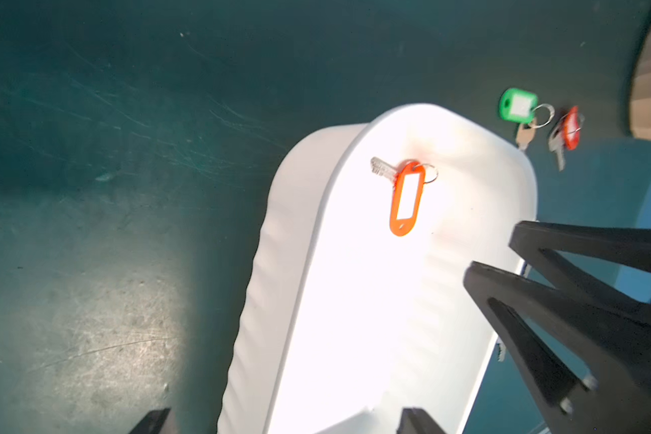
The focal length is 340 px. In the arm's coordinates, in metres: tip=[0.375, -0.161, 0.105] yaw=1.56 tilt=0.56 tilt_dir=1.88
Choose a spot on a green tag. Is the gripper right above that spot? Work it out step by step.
Green tag: at (516, 108)
Where the gripper would land: (194, 269)
Gap right in the picture ~ 0.252 m
Gap up in the picture ~ 0.071 m
Picture right, in the arm's axes = (cos(yaw), sin(yaw)) = (cos(1.56), sin(1.56)) = (0.011, 1.000)
Picture up, in the arm's axes = (-sin(yaw), cos(yaw)) = (-1.000, 0.011)
Move = gap right * picture right + gap up * picture up = 0.252 * (0.011, 1.000) + 0.071 * (-1.000, 0.011) = (-0.068, 0.253) m
New position = tip + move = (0.375, -0.161) + (-0.068, 0.253) = (0.307, 0.092) m
Length of the move = sqrt((-0.068)**2 + 0.253**2) = 0.262 m
Lined up (within 0.02 m)? 0.262 >= 0.02, so no
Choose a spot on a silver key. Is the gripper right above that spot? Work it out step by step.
Silver key: at (557, 144)
Where the gripper would land: (194, 269)
Gap right in the picture ~ 0.344 m
Gap up in the picture ~ 0.040 m
Picture right, in the arm's axes = (cos(yaw), sin(yaw)) = (cos(1.56), sin(1.56)) = (0.011, 1.000)
Picture up, in the arm's axes = (-sin(yaw), cos(yaw)) = (-1.000, 0.011)
Move = gap right * picture right + gap up * picture up = 0.344 * (0.011, 1.000) + 0.040 * (-1.000, 0.011) = (-0.036, 0.344) m
New position = tip + move = (0.375, -0.161) + (-0.036, 0.344) = (0.339, 0.183) m
Length of the move = sqrt((-0.036)**2 + 0.344**2) = 0.346 m
Lined up (within 0.02 m)? 0.346 >= 0.02, so no
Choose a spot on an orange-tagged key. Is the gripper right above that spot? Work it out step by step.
Orange-tagged key: at (409, 184)
Where the gripper would land: (194, 269)
Gap right in the picture ~ 0.140 m
Gap up in the picture ~ 0.028 m
Picture right, in the arm's axes = (cos(yaw), sin(yaw)) = (cos(1.56), sin(1.56)) = (0.011, 1.000)
Picture up, in the arm's axes = (-sin(yaw), cos(yaw)) = (-1.000, 0.011)
Move = gap right * picture right + gap up * picture up = 0.140 * (0.011, 1.000) + 0.028 * (-1.000, 0.011) = (-0.026, 0.140) m
New position = tip + move = (0.375, -0.161) + (-0.026, 0.140) = (0.349, -0.021) m
Length of the move = sqrt((-0.026)**2 + 0.140**2) = 0.142 m
Lined up (within 0.02 m)? 0.142 >= 0.02, so no
